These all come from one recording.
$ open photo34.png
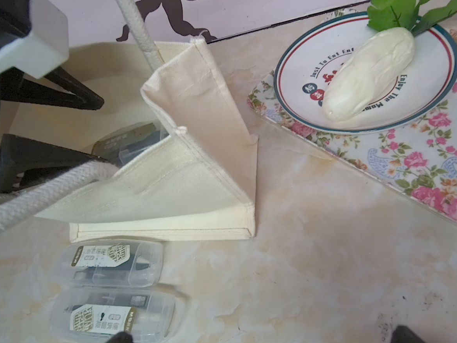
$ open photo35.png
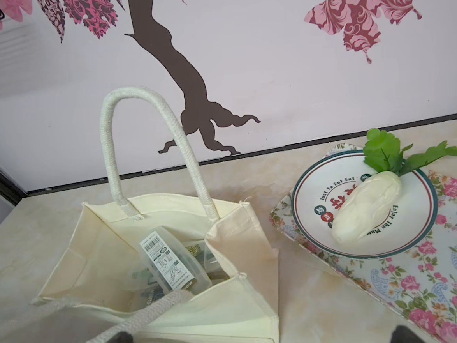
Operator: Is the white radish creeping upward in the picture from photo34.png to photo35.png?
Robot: no
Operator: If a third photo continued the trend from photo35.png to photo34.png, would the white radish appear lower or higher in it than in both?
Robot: higher
